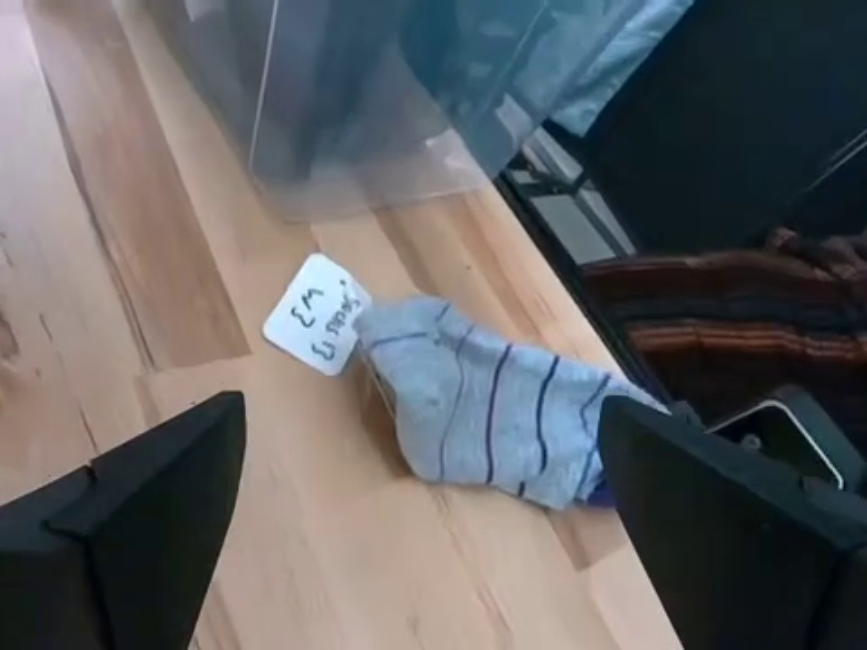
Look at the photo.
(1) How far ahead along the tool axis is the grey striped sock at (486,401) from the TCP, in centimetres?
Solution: 12.6 centimetres
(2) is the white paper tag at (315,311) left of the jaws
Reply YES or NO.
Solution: YES
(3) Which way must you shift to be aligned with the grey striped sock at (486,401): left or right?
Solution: right
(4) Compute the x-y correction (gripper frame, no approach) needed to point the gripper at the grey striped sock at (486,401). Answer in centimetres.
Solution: right: 3.8 centimetres, down: 5.8 centimetres
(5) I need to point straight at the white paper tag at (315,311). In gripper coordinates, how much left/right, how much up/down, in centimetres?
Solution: left: 3.6 centimetres, down: 2.5 centimetres
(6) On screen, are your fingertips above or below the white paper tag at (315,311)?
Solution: below
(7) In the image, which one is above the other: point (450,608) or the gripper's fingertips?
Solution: the gripper's fingertips
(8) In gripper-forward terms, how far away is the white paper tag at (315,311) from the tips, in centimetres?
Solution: 14.9 centimetres
